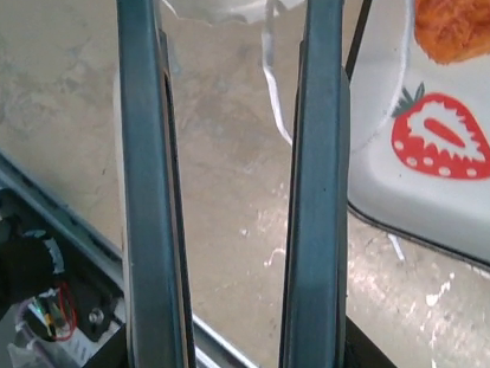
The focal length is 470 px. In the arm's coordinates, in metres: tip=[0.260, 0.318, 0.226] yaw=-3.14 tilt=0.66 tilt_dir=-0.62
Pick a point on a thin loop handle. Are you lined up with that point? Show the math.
Thin loop handle: pixel (270, 75)
Where the gripper would land if lowered straight down: (238, 336)
Error right in the picture ≈ -0.108 m (measured in the arm's xy plane; from this camera angle, the point appears right of the landing spot)
Error up in the picture ≈ 0.077 m
Picture right, in the arm's axes = (cos(yaw), sin(yaw)) = (cos(-3.14), sin(-3.14)) = (-1.000, -0.002)
Picture up, in the arm's axes = (-sin(yaw), cos(yaw)) = (0.002, -1.000)
Move = error right * picture right + error up * picture up = -0.108 * (-1.000, -0.002) + 0.077 * (0.002, -1.000) = (0.108, -0.077) m
Goal = tip + move = (0.260, 0.318) + (0.108, -0.077) = (0.368, 0.241) m
Distance to move = sqrt(0.108^2 + (-0.077)^2) = 0.133 m
Lined up (within 0.02 m)? 0.133 >= 0.02, so no
